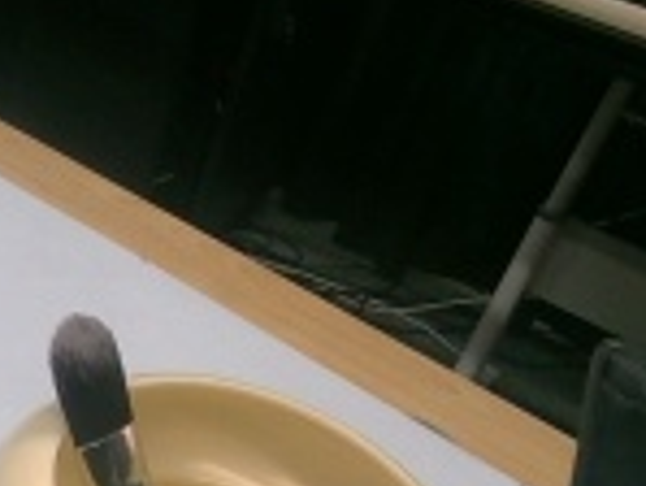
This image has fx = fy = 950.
1. Please report the distance between the lens and the point at column 71, row 32.
1.65m
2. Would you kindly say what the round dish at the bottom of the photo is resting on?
It is resting on the table.
3. Range to the brush near column 110, row 457?
0.18m
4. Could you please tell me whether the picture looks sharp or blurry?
The picture looks rather blurry, with soft edges and little fine detail.
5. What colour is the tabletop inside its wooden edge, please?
White or pale grey
